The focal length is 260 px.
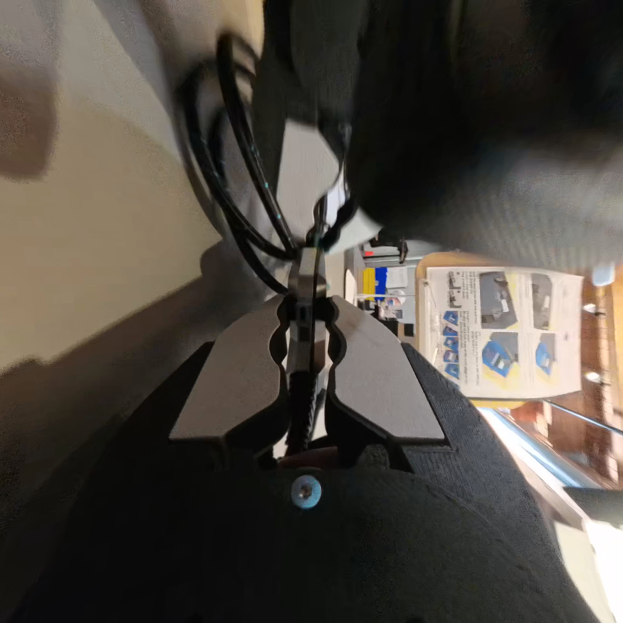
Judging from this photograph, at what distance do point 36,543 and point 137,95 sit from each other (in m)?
0.147

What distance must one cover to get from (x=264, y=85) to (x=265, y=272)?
9.3cm

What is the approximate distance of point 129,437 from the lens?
63mm

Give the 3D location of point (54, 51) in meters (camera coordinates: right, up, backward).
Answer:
(-0.073, 0.074, -0.075)

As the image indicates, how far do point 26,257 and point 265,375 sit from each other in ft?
0.231

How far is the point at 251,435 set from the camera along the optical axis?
68 millimetres

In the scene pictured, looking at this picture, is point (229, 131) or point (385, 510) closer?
point (385, 510)

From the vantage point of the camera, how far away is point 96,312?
0.085 metres

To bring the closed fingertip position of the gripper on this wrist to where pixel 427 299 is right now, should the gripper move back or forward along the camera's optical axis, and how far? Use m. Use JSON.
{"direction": "forward", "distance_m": 0.423}

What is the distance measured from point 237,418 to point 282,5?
11.6 cm

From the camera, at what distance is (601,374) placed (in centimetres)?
318.7

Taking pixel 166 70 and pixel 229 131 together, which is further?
pixel 229 131

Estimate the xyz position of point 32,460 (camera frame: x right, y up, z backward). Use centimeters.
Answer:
(-7.4, -4.0, -7.0)

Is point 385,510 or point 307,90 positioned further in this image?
point 307,90

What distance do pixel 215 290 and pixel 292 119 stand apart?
87mm

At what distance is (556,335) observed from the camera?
0.602 meters

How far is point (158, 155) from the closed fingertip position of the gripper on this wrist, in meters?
0.091

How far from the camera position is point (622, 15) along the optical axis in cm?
3.2

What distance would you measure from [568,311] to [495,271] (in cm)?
23.9

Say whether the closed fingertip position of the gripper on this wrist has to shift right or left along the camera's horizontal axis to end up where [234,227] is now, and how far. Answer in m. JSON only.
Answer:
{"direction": "left", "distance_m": 0.042}

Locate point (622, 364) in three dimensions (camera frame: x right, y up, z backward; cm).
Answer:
(305.4, -52.4, -256.6)

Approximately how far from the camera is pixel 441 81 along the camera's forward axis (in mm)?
41

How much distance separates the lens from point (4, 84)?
0.212 ft

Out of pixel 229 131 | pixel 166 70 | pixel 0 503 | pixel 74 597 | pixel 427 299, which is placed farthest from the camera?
pixel 427 299

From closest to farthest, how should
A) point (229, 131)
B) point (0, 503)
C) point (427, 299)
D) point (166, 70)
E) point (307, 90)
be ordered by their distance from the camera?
point (0, 503) < point (307, 90) < point (166, 70) < point (229, 131) < point (427, 299)

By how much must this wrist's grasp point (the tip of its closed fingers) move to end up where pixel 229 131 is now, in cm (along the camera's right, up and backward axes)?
(-4.8, 9.8, -1.0)

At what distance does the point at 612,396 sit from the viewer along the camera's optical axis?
2.635m
